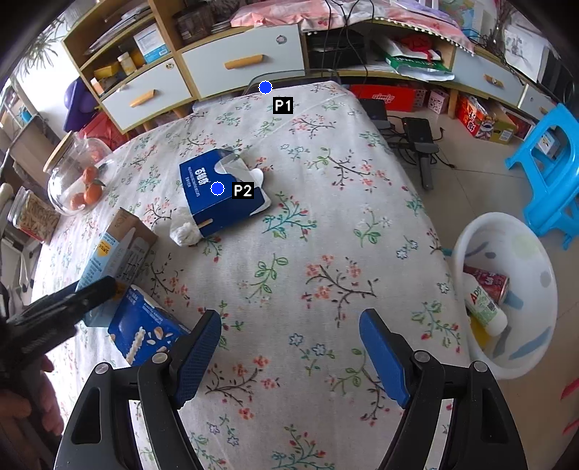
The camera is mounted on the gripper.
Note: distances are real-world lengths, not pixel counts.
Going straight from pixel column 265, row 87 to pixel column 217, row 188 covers 0.66 metres.
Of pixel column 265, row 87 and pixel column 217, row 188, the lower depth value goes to pixel column 217, row 188.
